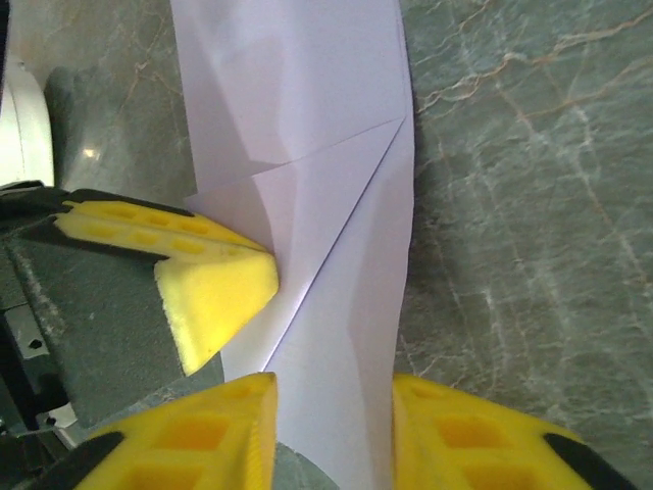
If I'm looking through this camera, how far away is the spot at pixel 362,432? In mm, please. A rough figure will do. Use a full sentence.
Answer:
In this image, the depth of the spot at pixel 362,432 is roughly 117 millimeters.
Along the camera's depth axis, how much farther is the spot at pixel 219,66 than the spot at pixel 382,237? In mm, please. A rough figure will do. Use a full sentence.
Answer:
The front-to-back separation from the spot at pixel 382,237 back to the spot at pixel 219,66 is 40 millimeters.
i need the depth for the spot at pixel 62,227
In mm, please. A rough figure will do. Use a full sentence.
Answer:
The spot at pixel 62,227 is at a depth of 106 millimeters.
Looking at this photo, what's the depth of the spot at pixel 428,33? In mm, please. A rough figure will do. Use a full sentence.
Answer:
From the lens, the spot at pixel 428,33 is about 95 millimeters away.
How much distance lies between the spot at pixel 219,66 and the spot at pixel 428,33, point to point? In mm, please. A rough figure will do. Reply in plain English.
Answer:
Straight-line distance, the spot at pixel 219,66 to the spot at pixel 428,33: 85 millimeters.
